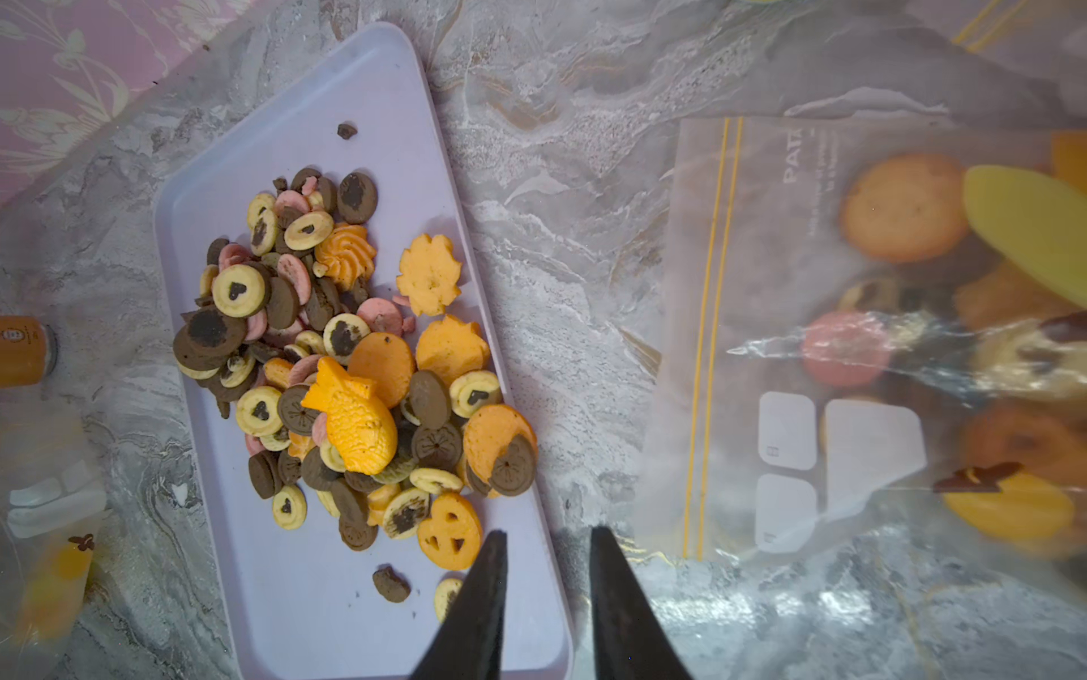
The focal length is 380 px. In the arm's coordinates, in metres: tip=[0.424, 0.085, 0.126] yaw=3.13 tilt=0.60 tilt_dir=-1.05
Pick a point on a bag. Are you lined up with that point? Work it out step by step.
Bag: pixel (824, 283)
Where the gripper would land if lowered vertically: (616, 446)
Error right in the image ≈ 0.092 m
Error up in the image ≈ 0.076 m
Image right, in the arm's axes = (cos(yaw), sin(yaw)) = (cos(3.13), sin(3.13)) = (-1.000, 0.012)
Image up, in the arm's axes = (-sin(yaw), cos(yaw)) = (-0.012, -1.000)
Move = error right · image right + error up · image up = 0.092 · (-1.000, 0.012) + 0.076 · (-0.012, -1.000) = (-0.093, -0.075) m
Target = tip + move = (0.424, 0.085) + (-0.093, -0.075) = (0.331, 0.010) m
Length of the move = √((-0.093)² + (-0.075)²) = 0.119 m
Lined up (within 0.02 m)? 0.119 ≥ 0.02, so no
